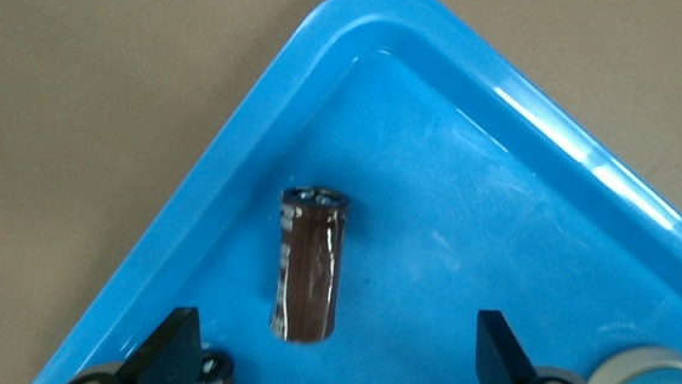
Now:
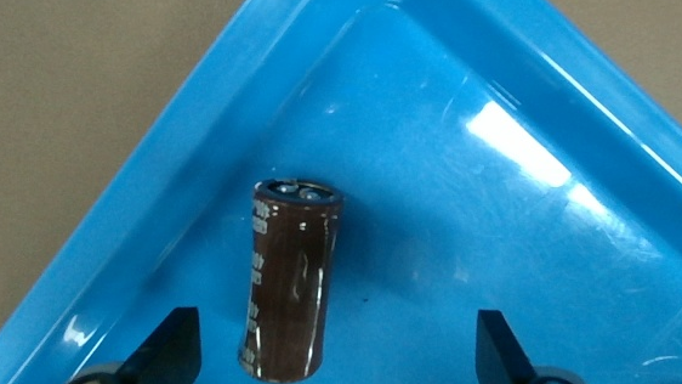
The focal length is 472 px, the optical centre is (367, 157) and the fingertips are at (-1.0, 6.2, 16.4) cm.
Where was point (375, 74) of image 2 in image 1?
[372, 104]
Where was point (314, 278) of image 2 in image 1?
[328, 265]
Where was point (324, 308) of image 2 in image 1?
[336, 286]
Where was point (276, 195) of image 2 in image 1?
[297, 200]
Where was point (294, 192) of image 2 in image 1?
[311, 198]
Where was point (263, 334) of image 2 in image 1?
[289, 308]
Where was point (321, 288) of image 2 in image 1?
[333, 272]
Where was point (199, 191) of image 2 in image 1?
[239, 195]
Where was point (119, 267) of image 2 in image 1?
[177, 257]
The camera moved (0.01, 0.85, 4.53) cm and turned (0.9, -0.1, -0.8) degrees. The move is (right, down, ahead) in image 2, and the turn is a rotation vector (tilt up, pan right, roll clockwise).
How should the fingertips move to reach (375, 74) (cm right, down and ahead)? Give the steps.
Match in image 1: (372, 104)
Lens distortion: small
Without the rotation = (372, 104) rotated by (-0.9, 0.1, 0.8) degrees = (374, 112)
Disparity in y = 112 - 74 = 38 px
Pixels from centre = 112 - 157 = -45 px
Depth = (focal length * move down - pixels from centre * move ahead) / disparity = (472 * 0.85 - (-45) * 4.53) / 38 = (401.2 - (-203.85)) / 38 = 605.05 / 38 = 15.9 cm
Right of the camera = (x - centre x) * depth / focal length = (375 - 367) * 15.9 / 472 = 0.3 cm
Down from the camera = (y - centre y) * depth / focal length = (74 - 157) * 15.9 / 472 = -2.8 cm
Offset = (right, down, depth) - fingertips = (0.3, -2.8, 15.9) - (-1.0, 6.2, 16.4) = (1.3, -9.0, -0.5) cm
Between the fingers? no
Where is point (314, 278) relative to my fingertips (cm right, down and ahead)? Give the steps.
Match in image 1: (328, 265)
Lens distortion: small
Without the rotation = (328, 265) rotated by (-0.9, 0.1, 0.8) degrees = (327, 272)
Disparity in x = 327 - 314 = 13 px
Pixels from centre = 327 - 367 = -40 px
Depth = (focal length * move right - pixels from centre * move ahead) / disparity = (472 * 0.01 - (-40) * 4.53) / 13 = (4.72 - (-181.2)) / 13 = 185.92 / 13 = 14.3 cm
Right of the camera = (x - centre x) * depth / focal length = (314 - 367) * 14.3 / 472 = -1.6 cm
Down from the camera = (y - centre y) * depth / focal length = (278 - 157) * 14.3 / 472 = 3.7 cm
Offset = (right, down, depth) - fingertips = (-1.6, 3.7, 14.3) - (-1.0, 6.2, 16.4) = (-0.6, -2.5, -2.1) cm
Between the fingers? no
